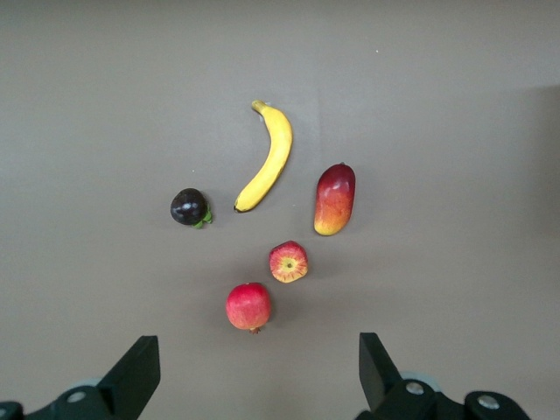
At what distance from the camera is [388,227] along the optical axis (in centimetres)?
60.3

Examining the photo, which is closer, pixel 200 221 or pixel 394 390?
pixel 394 390

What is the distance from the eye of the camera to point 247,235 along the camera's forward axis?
610 mm

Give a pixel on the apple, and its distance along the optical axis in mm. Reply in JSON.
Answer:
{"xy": [288, 261], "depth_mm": 554}

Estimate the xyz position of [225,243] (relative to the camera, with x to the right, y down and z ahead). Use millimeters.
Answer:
(-103, 54, 612)

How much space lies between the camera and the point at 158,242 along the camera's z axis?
0.613 m

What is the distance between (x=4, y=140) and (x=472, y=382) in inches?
37.85

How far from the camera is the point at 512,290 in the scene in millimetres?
610

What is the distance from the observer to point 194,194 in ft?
1.838

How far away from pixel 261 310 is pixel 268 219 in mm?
157

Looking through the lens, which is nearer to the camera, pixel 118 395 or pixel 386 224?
pixel 118 395

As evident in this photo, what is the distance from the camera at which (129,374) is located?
12.0cm

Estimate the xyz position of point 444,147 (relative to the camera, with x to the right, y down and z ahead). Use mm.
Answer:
(282, -116, 587)

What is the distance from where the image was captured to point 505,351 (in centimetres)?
62.3

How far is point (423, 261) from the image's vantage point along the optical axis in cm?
60.8

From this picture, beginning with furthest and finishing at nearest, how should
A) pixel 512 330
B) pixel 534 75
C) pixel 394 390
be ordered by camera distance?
pixel 512 330, pixel 534 75, pixel 394 390

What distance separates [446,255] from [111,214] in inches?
23.92

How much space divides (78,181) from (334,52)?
50.4 centimetres
